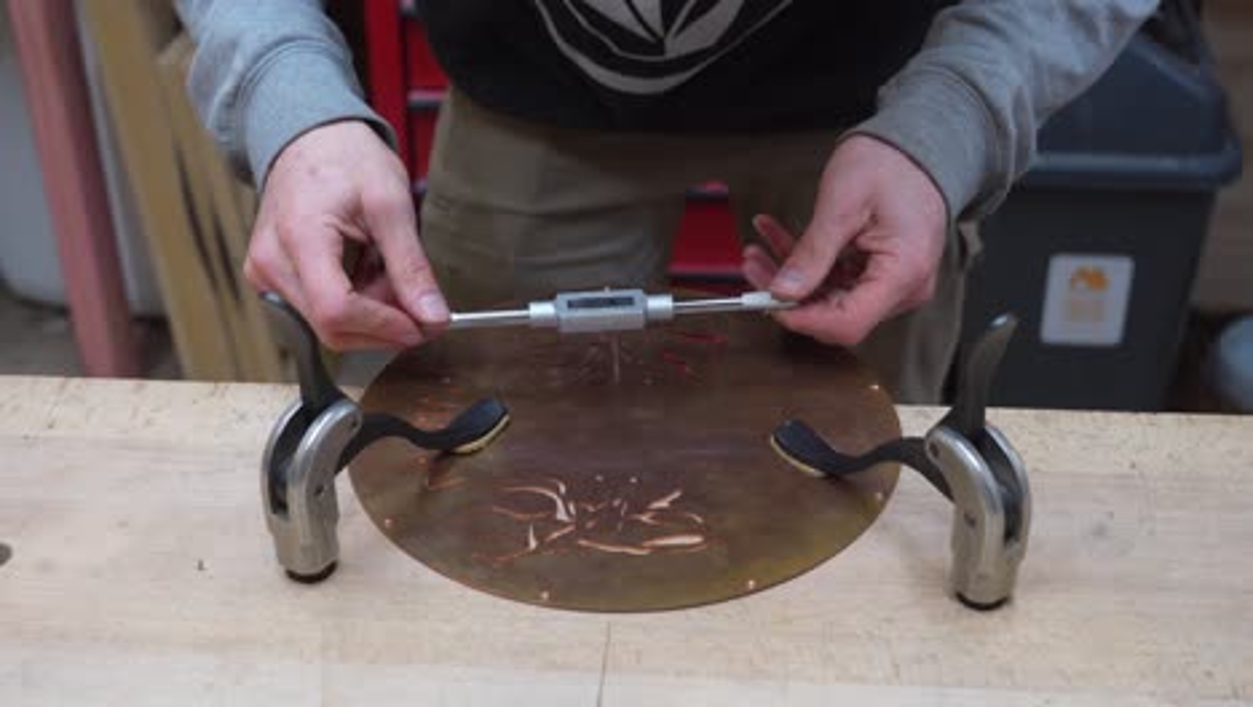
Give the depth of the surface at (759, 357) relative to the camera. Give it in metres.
roughly 1.255 metres
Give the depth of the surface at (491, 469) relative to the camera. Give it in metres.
roughly 1.160 metres
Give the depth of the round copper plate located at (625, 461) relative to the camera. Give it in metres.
roughly 1.163 metres
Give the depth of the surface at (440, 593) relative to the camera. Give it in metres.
roughly 1.086 metres
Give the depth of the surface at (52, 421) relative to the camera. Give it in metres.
roughly 1.221 metres
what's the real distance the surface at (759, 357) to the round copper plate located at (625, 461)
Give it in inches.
roughly 5.3 inches
